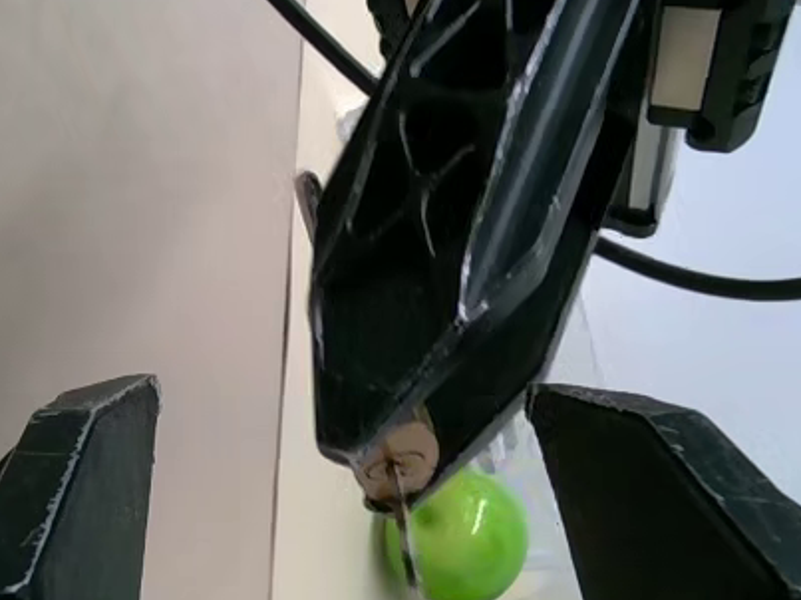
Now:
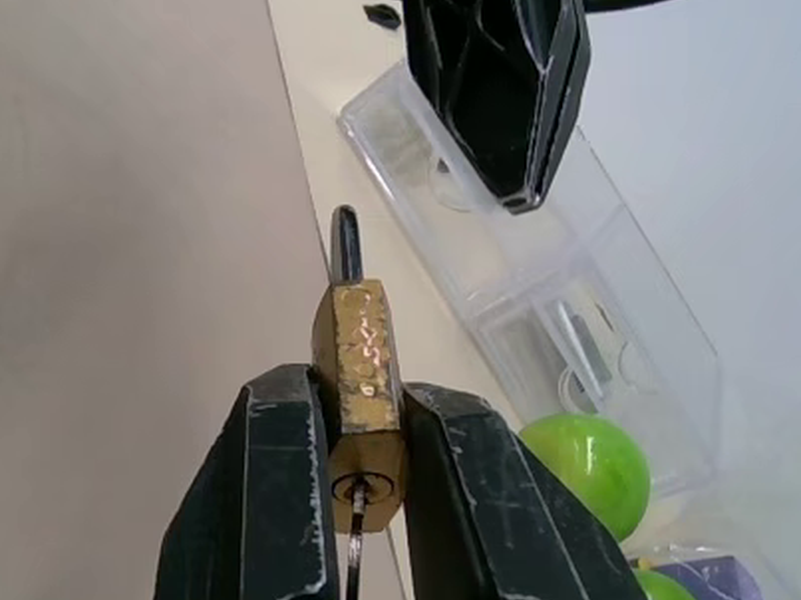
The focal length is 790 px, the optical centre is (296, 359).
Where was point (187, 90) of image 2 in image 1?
[205, 46]
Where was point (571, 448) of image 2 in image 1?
[464, 504]
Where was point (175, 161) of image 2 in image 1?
[174, 116]
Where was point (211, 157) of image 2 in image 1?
[209, 122]
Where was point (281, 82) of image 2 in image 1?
[295, 66]
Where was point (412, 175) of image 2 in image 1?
hidden
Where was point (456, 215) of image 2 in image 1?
hidden
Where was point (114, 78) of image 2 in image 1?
[137, 11]
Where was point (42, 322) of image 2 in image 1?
out of view
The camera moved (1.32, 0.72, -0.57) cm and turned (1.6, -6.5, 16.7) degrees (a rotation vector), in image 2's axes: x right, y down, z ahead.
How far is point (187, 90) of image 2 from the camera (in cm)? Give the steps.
In image 1: (205, 46)
Lens distortion: small
Corrected for the turn = (205, 46) rotated by (-1.6, 6.5, -16.7) degrees = (213, 100)
Parallax in x = 213 - 187 = 26 px
Pixels from centre = 213 - 296 = -83 px
Depth = (focal length * move right - pixels from centre * move ahead) / parallax = (790 * 1.32 - (-83) * (-0.57)) / 26 = (1042.8 - 47.31) / 26 = 995.49 / 26 = 38.3 cm
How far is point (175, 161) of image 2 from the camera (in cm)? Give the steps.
In image 1: (174, 116)
Lens distortion: small
Corrected for the turn = (174, 116) rotated by (-1.6, 6.5, -16.7) degrees = (204, 175)
Parallax in x = 204 - 175 = 29 px
Pixels from centre = 204 - 296 = -92 px
Depth = (focal length * move right - pixels from centre * move ahead) / parallax = (790 * 1.32 - (-92) * (-0.57)) / 29 = (1042.8 - 52.44) / 29 = 990.36 / 29 = 34.2 cm
